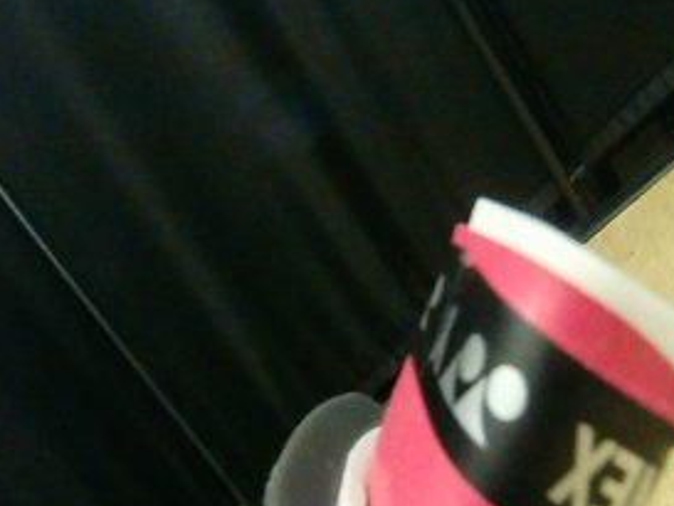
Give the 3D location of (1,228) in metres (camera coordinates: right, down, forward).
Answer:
(-0.288, -0.021, 0.651)

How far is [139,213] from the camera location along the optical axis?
0.651 metres

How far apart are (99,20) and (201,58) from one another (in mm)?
87

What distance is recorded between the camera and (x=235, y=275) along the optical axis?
0.662m

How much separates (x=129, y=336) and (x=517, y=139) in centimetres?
38.7

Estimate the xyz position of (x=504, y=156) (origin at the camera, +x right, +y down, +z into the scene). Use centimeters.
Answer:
(14.3, -8.3, 61.7)

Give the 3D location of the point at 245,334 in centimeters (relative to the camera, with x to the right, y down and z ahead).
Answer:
(-8.4, 7.3, 67.1)

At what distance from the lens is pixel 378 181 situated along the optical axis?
0.627m

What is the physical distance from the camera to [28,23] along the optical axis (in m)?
0.616

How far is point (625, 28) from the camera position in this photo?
0.593 m

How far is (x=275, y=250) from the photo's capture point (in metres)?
0.654

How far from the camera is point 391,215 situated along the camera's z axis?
63.3 cm

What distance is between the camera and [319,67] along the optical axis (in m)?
0.610

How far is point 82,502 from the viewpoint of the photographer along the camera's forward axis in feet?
2.079
